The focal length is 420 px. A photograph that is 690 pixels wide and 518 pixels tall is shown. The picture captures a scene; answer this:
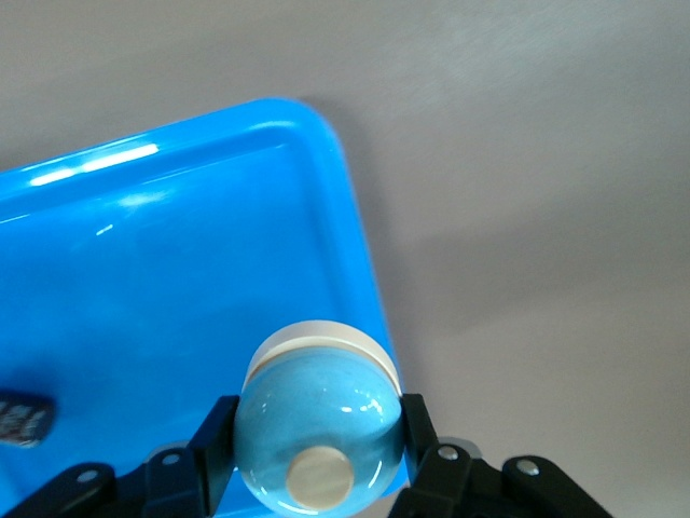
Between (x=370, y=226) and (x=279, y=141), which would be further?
(x=370, y=226)

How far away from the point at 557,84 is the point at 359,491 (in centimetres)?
23.7

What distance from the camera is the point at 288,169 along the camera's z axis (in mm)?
250

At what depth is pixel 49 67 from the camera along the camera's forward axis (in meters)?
0.239

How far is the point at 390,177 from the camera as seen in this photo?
25.4 cm

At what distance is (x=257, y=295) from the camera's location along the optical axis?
10.71 inches

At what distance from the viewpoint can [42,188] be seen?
0.747ft

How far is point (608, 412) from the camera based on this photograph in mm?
297

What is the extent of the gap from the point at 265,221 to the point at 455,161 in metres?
0.121

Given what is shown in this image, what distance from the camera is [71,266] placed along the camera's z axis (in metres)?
0.268

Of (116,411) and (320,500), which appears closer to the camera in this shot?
(320,500)

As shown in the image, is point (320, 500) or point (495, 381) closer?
point (320, 500)

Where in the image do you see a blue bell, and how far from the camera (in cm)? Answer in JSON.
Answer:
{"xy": [315, 434], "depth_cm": 12.3}

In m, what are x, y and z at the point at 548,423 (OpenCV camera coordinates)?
(0.145, 0.118, 0.300)

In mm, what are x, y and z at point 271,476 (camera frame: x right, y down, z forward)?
(-23, 65, 124)

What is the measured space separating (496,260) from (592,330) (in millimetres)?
86

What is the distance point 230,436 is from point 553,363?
235mm

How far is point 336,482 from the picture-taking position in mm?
120
